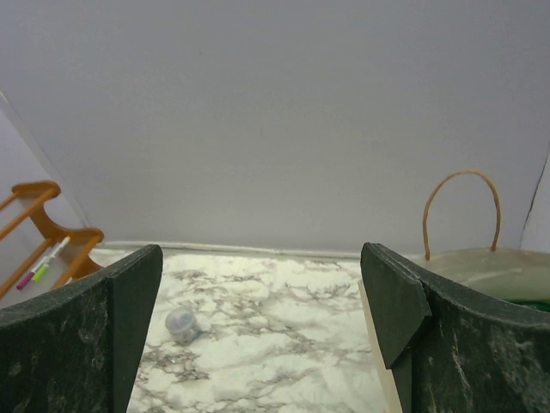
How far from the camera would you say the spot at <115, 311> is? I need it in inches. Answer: about 4.1 in
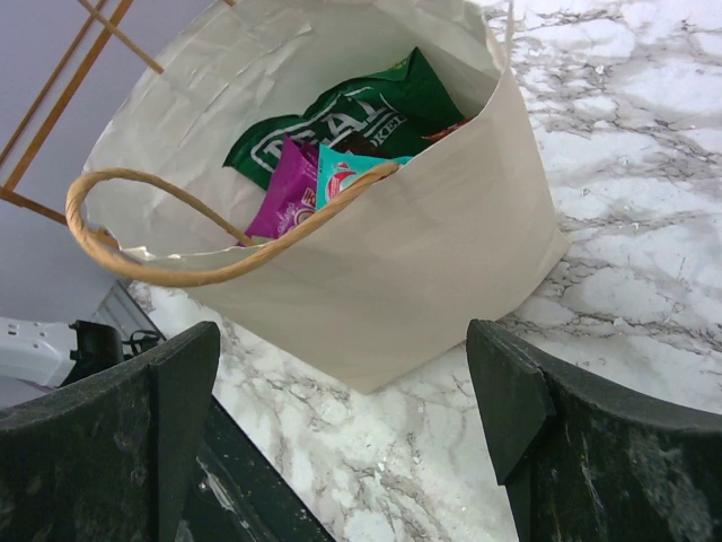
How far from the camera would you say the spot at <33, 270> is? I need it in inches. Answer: about 29.3 in
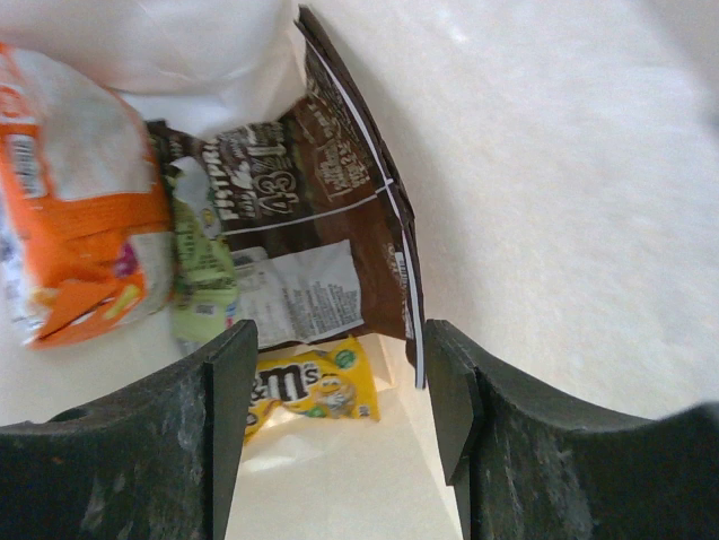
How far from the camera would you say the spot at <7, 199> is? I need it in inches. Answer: about 6.2 in
